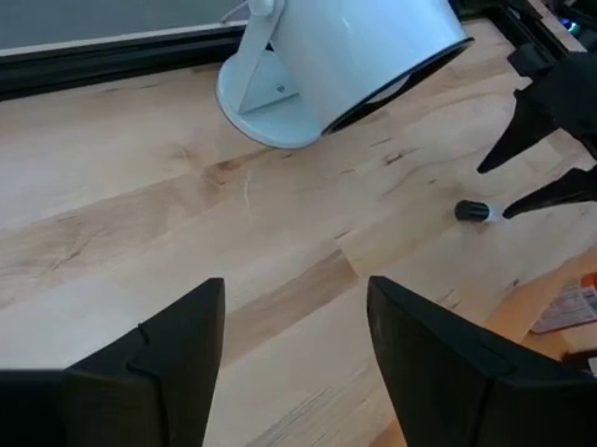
What's the depth of the spot at (4, 65) in this frame?
[A] 250 millimetres
[B] 372 millimetres
Answer: A
Give the depth of the spot at (343, 296) relative to the camera.
[A] 435 millimetres
[B] 300 millimetres
Answer: B
Depth of the spot at (268, 307) from the viewer?
[A] 271 millimetres
[B] 497 millimetres
Answer: A
